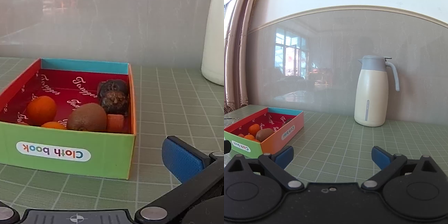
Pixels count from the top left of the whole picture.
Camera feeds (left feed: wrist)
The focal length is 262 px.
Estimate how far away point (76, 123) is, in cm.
29.8
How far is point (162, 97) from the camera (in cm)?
45.0
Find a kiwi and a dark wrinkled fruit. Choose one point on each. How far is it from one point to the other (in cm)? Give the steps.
Kiwi: at (87, 117), depth ~ 30.0 cm
Dark wrinkled fruit: at (114, 97), depth ~ 37.2 cm
Difference in the image plane ~ 4.5 cm
Depth difference = 37.2 - 30.0 = 7.2 cm
Distance = sqrt(difference in the image plane**2 + depth difference**2) = sqrt(4.5**2 + 7.2**2) = 8.5 cm
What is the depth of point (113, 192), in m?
0.23
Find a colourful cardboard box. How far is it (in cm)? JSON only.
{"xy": [56, 153], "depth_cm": 25.3}
